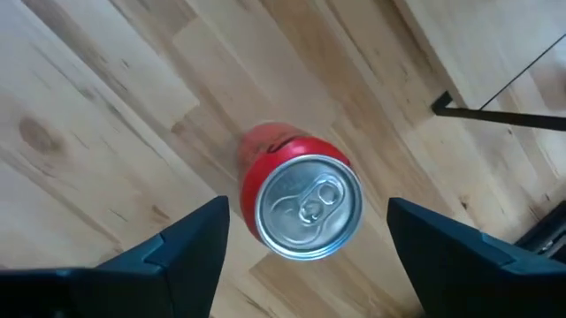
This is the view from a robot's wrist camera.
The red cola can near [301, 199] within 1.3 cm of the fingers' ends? no
